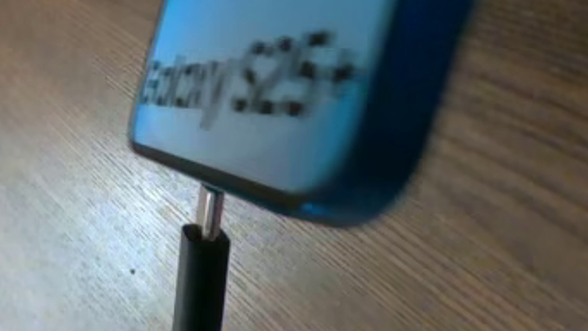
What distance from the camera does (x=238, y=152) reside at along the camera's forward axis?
65 millimetres

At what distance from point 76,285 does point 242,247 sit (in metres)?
0.110

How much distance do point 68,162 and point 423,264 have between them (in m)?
0.174

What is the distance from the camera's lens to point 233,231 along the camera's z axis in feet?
0.647

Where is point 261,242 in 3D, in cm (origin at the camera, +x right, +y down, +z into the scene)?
(-1.2, 2.6, 19.0)

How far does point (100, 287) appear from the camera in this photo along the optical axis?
0.803 ft

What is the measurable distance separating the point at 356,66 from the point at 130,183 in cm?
19.2

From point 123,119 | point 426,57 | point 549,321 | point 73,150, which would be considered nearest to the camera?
point 426,57

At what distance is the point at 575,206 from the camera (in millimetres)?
138

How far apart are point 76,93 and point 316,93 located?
0.218 m

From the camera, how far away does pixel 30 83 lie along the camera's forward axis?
272 mm

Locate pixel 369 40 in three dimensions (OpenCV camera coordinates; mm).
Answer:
(7, -11, 53)

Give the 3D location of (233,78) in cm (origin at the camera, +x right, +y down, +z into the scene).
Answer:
(-0.8, -1.1, 6.9)

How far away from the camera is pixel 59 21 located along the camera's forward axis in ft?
0.830

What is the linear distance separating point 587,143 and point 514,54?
26mm

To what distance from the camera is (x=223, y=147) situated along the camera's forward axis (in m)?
0.068

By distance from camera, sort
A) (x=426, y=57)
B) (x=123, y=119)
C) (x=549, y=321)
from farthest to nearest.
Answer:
1. (x=123, y=119)
2. (x=549, y=321)
3. (x=426, y=57)

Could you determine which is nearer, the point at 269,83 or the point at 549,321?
the point at 269,83

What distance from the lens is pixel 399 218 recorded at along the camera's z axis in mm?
162

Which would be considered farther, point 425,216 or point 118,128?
point 118,128

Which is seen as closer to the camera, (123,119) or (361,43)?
(361,43)

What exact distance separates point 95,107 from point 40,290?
0.110 metres

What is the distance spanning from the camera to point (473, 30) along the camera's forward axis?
0.149 m
